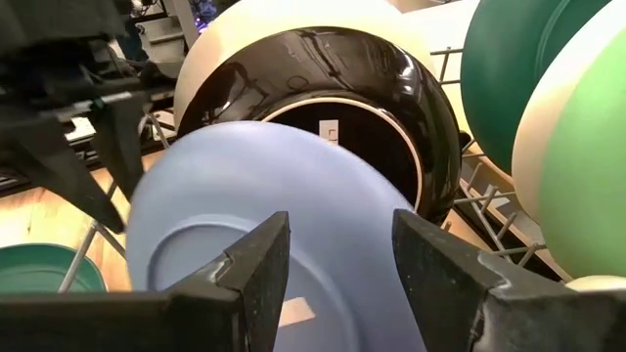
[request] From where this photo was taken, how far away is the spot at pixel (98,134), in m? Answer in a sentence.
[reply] From where the picture was taken, the spot at pixel (98,134) is about 0.212 meters away.
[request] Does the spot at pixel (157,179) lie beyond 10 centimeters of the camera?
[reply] yes
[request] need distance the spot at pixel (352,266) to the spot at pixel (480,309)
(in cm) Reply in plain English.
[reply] Straight-line distance, the spot at pixel (352,266) to the spot at pixel (480,309): 7.1 centimeters.
